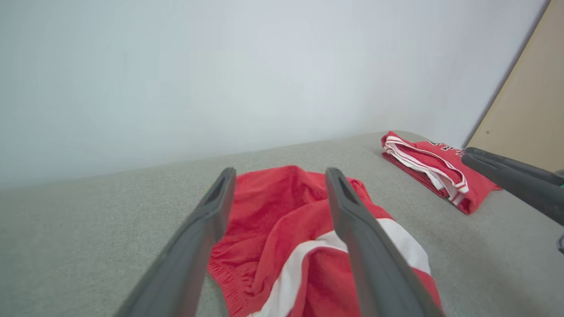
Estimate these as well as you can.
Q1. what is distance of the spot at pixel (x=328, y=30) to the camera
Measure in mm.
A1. 515

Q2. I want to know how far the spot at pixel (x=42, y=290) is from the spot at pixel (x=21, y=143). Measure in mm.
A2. 309

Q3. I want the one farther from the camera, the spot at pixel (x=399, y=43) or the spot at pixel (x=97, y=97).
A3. spot at pixel (x=399, y=43)

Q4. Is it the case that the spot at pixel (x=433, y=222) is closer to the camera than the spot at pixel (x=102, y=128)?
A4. yes

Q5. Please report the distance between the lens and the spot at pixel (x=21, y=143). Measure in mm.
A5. 340

